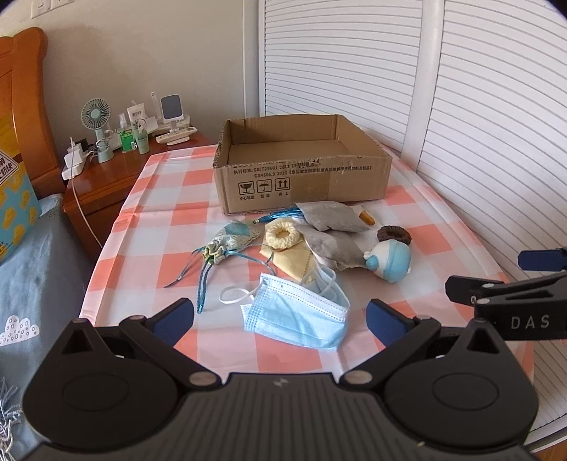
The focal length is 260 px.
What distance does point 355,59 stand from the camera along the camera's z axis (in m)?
0.57

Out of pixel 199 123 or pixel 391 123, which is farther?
pixel 199 123

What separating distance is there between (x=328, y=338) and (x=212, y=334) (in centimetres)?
10.9

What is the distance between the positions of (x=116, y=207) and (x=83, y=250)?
0.17 metres

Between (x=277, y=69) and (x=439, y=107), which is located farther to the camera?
(x=277, y=69)

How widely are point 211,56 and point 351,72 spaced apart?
0.59 meters

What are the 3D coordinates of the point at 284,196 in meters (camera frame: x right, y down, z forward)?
(0.006, -0.058, 0.364)

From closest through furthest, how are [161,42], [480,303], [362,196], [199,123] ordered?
1. [480,303]
2. [362,196]
3. [161,42]
4. [199,123]

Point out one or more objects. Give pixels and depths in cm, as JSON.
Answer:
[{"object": "blue face mask", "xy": [298, 316], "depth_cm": 22.1}]

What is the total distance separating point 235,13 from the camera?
76.6 centimetres

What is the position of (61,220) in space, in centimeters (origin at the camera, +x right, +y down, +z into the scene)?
(-58.5, -5.0, 52.9)

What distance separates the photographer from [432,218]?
0.36 m

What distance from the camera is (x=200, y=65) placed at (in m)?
0.85

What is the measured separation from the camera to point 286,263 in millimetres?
294

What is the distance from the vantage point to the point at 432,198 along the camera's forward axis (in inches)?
16.08

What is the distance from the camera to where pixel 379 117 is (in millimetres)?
597

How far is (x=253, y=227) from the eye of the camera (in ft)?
1.11

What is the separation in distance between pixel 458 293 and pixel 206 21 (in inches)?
44.69
